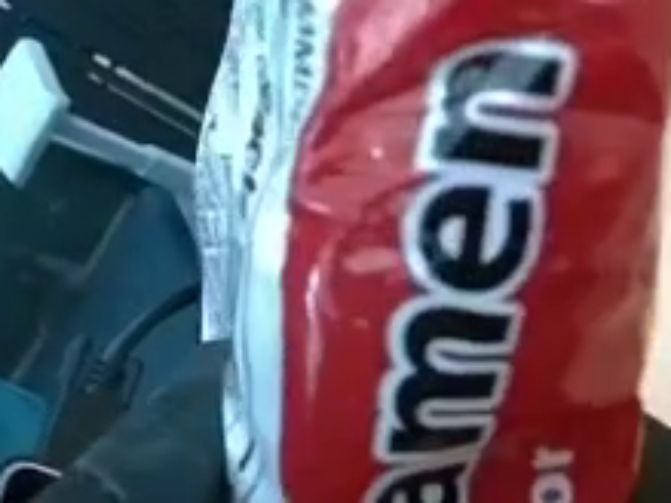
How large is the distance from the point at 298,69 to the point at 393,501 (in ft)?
0.092

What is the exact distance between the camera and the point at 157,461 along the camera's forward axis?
7.4 centimetres

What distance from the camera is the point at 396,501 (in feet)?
0.211

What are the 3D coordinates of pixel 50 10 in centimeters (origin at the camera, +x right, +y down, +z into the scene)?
(-68.8, -57.8, 230.7)

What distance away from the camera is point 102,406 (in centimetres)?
29.0

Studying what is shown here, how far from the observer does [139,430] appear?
0.080 m

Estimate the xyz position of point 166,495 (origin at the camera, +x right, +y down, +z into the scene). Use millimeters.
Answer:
(-12, 17, 68)

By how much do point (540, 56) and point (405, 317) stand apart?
1.7 centimetres

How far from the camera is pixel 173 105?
2482 mm

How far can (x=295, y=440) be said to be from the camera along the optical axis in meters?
0.064

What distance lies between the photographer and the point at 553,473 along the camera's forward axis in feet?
0.215

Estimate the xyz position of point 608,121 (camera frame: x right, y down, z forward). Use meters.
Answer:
(0.016, -0.008, 0.060)

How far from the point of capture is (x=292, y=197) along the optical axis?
6.1cm

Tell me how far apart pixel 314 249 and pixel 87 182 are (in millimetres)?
1336

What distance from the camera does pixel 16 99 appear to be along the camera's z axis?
100.2cm
